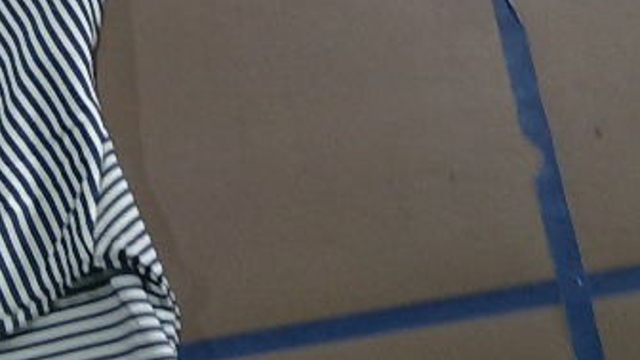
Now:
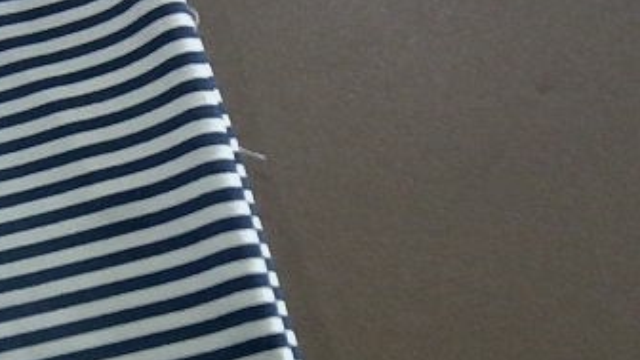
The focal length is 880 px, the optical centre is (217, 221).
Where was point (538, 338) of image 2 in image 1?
out of view
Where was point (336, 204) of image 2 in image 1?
out of view
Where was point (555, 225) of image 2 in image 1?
out of view
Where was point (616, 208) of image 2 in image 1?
out of view
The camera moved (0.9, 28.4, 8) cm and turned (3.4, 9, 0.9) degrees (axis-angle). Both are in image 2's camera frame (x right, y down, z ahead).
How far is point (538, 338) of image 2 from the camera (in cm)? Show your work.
Same point in image 1: out of view, so can't triangulate
Estimated depth: about 17.2 cm
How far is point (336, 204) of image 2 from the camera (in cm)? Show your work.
Same point in image 1: out of view, so can't triangulate
Estimated depth: about 18.6 cm
